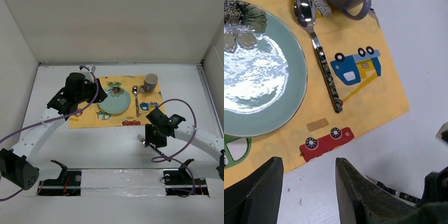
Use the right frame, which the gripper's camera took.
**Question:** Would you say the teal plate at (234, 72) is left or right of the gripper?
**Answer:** Compared with the jaws, the teal plate at (234, 72) is off to the left.

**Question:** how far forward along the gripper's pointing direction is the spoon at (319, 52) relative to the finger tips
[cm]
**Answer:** In the pointing direction, the distance still to close between the jaws and the spoon at (319, 52) is 29.7 centimeters.

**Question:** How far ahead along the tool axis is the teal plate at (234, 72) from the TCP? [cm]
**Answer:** The gripper's remaining advance to be level with the teal plate at (234, 72) is 21.8 centimeters.

